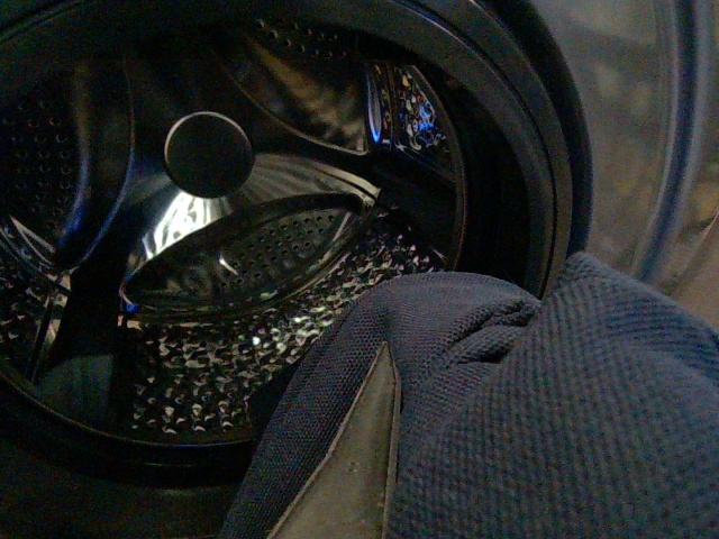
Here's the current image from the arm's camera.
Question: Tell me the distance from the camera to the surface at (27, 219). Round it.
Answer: Approx. 21 inches

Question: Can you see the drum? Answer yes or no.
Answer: Yes

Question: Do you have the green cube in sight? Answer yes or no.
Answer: No

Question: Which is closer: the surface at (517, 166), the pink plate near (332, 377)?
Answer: Pink plate not visible

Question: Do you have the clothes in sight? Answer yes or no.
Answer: Yes

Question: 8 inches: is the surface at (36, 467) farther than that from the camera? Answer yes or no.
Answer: Yes

